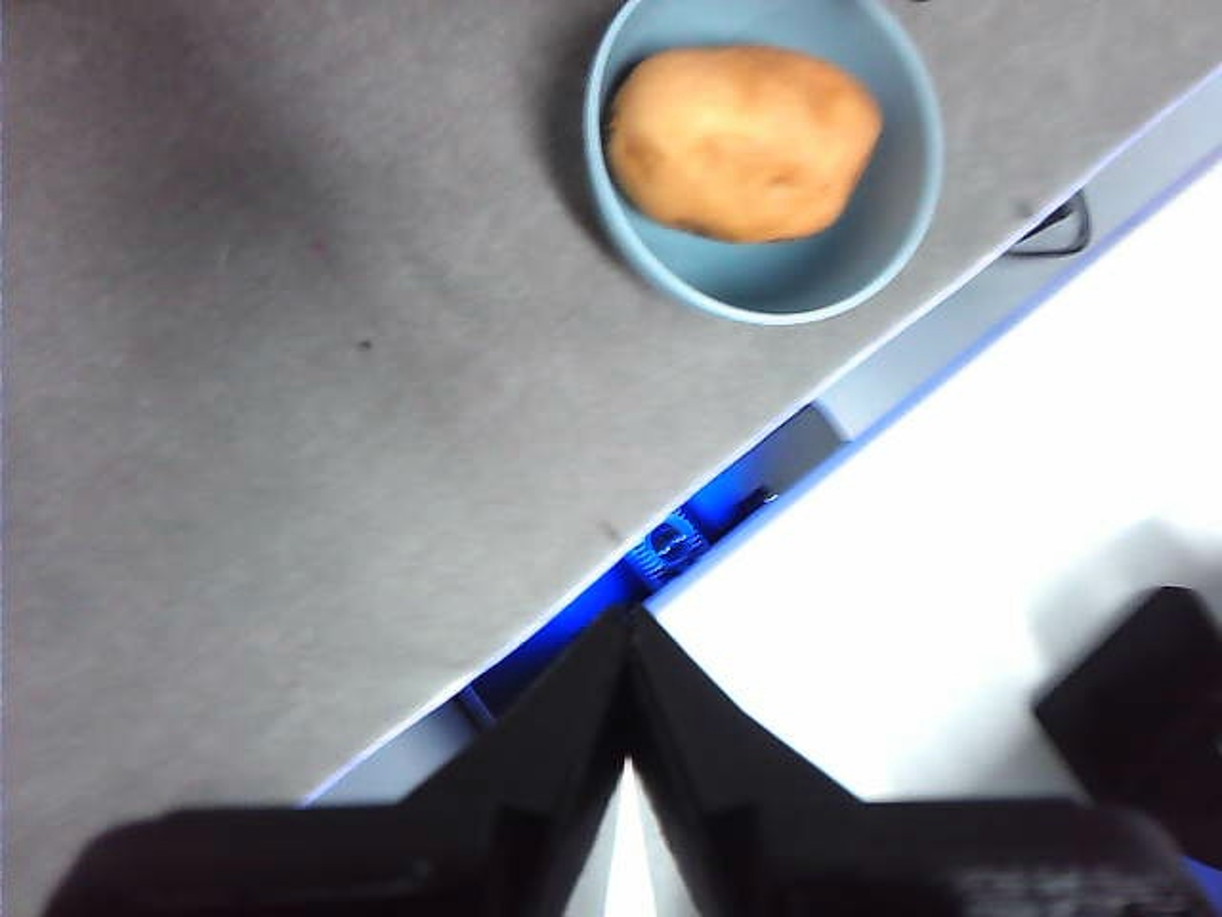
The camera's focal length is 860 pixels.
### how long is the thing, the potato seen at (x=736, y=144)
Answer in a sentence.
It measures roughly 87 millimeters.

